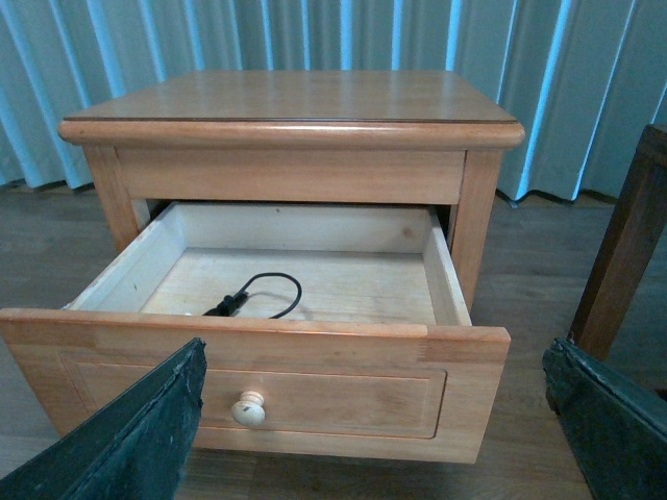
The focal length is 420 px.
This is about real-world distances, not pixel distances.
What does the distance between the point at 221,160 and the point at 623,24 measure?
1211mm

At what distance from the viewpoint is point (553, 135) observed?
129.6 cm

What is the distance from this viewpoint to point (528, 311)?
0.92 m

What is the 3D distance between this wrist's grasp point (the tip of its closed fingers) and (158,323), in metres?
0.24

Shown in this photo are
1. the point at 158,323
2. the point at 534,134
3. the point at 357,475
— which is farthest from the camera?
the point at 534,134

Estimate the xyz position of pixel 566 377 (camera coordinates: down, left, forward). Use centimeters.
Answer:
(2.8, -5.2, 9.3)

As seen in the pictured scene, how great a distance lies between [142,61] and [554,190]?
1.38 m

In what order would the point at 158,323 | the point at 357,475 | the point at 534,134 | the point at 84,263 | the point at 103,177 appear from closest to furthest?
1. the point at 158,323
2. the point at 103,177
3. the point at 357,475
4. the point at 84,263
5. the point at 534,134

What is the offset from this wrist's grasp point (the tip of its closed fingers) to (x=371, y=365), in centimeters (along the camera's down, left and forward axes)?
(5.6, -1.9, 19.6)

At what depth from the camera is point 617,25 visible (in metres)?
1.10

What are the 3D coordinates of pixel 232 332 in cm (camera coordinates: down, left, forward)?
(5.5, 7.1, 29.1)

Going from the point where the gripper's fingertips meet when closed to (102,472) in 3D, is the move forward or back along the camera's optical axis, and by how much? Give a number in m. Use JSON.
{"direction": "back", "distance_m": 0.042}

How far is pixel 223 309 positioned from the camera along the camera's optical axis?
1.525 ft

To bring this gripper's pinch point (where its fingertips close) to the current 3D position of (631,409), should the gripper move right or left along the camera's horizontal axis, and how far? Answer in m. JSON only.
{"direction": "right", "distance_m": 0.047}

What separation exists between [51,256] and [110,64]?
61.6 cm

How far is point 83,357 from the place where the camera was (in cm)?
31.6

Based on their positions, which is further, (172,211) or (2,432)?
(2,432)

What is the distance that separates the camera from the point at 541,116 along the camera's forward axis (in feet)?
4.19

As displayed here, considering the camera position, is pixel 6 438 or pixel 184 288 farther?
pixel 6 438

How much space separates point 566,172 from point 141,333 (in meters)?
1.41

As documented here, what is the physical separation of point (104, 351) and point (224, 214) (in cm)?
27.5

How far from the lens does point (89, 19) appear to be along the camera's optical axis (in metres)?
1.20

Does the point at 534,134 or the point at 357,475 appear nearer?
the point at 357,475

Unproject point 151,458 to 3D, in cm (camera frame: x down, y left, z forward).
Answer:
(3.6, 3.2, 7.2)

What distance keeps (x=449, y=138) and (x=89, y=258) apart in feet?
3.62

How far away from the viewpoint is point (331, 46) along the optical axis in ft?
3.93

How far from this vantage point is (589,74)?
1177 mm
